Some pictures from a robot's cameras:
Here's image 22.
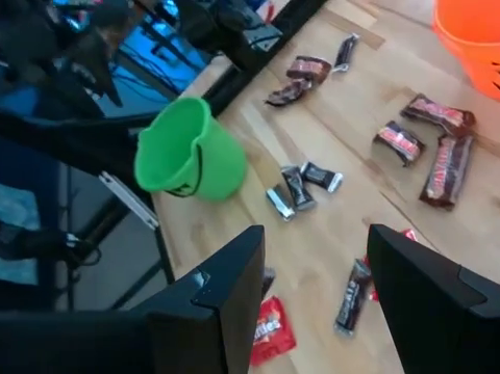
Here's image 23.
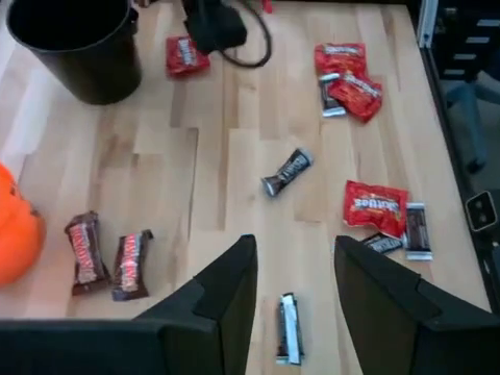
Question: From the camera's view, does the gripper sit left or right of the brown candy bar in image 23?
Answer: right

